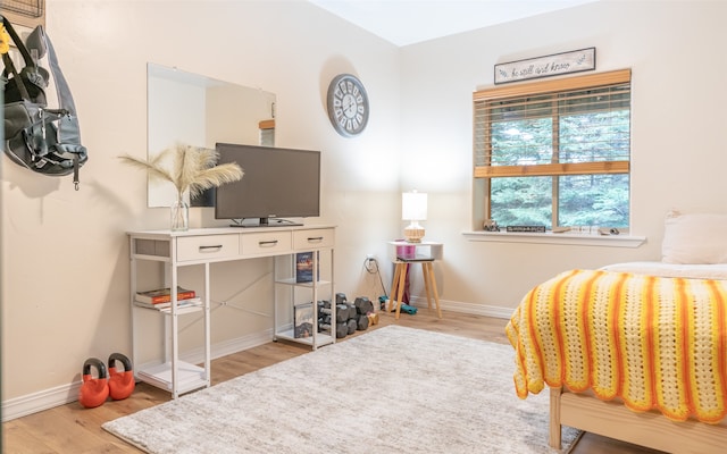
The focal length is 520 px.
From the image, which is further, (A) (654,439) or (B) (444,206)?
(B) (444,206)

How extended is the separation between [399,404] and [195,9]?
2658 millimetres

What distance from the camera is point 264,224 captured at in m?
3.49

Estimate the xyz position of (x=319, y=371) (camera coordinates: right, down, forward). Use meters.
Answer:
(-0.26, 0.87, 3.13)

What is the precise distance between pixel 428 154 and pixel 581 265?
5.72 ft

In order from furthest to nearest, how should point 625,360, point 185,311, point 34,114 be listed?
point 185,311
point 34,114
point 625,360

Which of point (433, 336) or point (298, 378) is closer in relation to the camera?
point (298, 378)

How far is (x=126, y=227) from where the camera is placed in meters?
2.93

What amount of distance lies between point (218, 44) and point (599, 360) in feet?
9.50

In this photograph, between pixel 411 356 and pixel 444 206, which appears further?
pixel 444 206

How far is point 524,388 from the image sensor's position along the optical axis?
2115mm

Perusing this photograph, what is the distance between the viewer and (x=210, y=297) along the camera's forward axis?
135 inches

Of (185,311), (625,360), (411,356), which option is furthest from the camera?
(411,356)

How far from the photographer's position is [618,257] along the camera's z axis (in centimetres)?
412

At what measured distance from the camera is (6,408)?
8.11 ft

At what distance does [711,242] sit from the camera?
11.3 feet

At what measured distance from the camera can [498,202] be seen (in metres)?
4.89

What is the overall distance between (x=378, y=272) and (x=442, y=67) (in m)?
2.07

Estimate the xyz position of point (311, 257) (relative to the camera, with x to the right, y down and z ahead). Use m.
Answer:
(-0.37, 0.22, 3.77)

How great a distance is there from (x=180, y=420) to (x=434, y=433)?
1.17m

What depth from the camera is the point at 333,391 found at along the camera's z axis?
2.81 meters

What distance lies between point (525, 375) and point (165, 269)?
2140mm

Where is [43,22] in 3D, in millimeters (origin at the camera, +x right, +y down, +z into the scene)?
(-1563, -1002, 2543)
